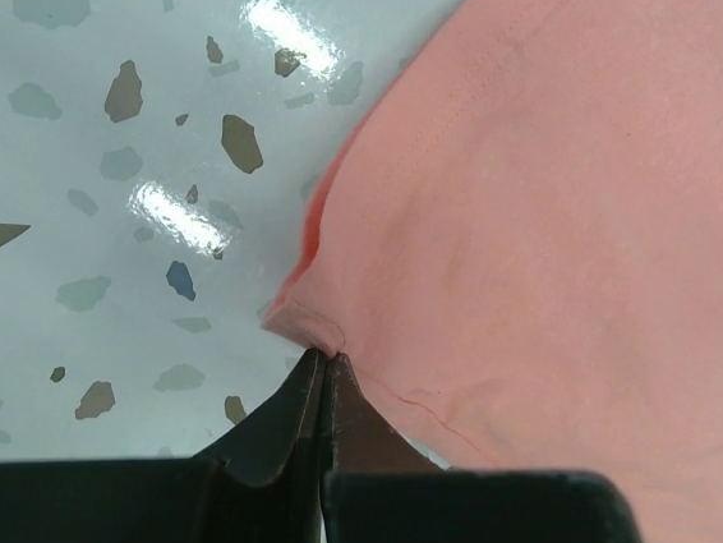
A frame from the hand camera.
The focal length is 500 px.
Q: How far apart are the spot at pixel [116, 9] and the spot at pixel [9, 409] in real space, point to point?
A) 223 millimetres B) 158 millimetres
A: B
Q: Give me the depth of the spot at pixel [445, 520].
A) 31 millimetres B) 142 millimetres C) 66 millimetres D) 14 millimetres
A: A
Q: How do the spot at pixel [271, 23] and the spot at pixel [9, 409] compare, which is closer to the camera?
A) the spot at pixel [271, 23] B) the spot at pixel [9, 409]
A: A
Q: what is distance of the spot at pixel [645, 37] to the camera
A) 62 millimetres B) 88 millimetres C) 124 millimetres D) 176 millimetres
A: D
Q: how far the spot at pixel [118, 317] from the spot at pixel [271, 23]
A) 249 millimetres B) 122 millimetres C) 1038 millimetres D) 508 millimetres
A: B
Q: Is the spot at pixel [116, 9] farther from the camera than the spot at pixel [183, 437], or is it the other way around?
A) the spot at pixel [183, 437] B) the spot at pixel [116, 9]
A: A
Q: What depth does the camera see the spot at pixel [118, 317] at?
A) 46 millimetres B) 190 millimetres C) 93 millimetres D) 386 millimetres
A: B
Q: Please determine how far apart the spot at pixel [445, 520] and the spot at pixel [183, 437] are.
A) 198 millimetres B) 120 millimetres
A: A
